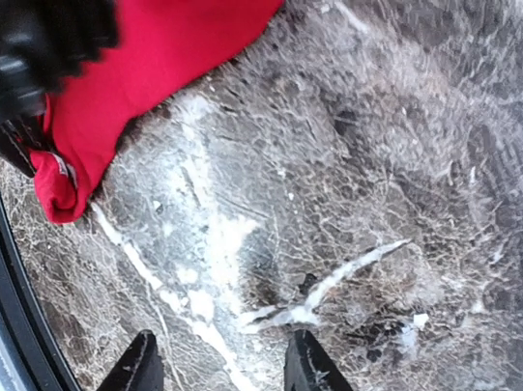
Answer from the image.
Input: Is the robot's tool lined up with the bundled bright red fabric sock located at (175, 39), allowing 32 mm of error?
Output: no
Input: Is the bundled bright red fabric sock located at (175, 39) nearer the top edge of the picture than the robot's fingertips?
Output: Yes.
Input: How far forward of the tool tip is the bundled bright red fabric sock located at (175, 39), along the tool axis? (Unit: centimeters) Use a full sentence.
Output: The fingertips would come level with the bundled bright red fabric sock located at (175, 39) after a forward move of 8.7 cm.
